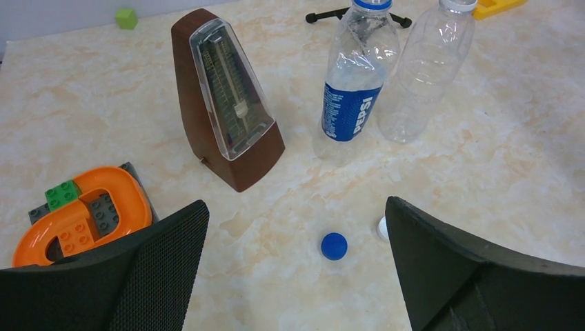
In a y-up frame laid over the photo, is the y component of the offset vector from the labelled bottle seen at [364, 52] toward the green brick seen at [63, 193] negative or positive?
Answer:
Negative
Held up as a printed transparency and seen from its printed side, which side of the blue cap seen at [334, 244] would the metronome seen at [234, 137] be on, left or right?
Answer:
Left
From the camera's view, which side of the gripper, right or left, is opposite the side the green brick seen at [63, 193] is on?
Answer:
Right
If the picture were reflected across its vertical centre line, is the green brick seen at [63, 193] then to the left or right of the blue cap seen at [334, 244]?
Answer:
Right
